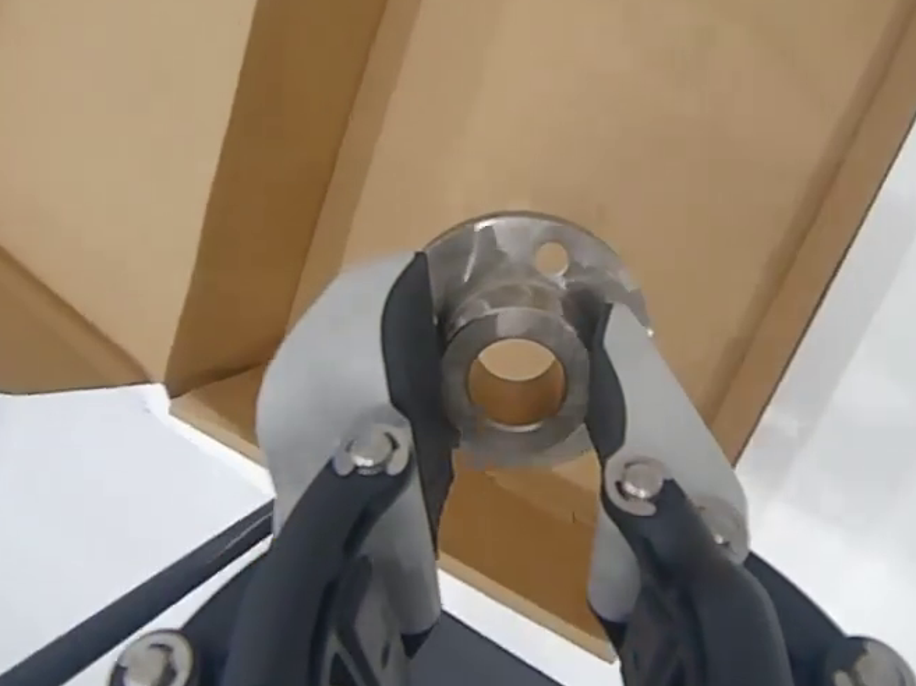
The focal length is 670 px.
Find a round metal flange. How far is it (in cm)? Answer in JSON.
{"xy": [506, 276], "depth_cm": 13.6}
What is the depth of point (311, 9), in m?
0.267
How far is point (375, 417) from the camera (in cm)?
10.4
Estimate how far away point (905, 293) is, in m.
0.246
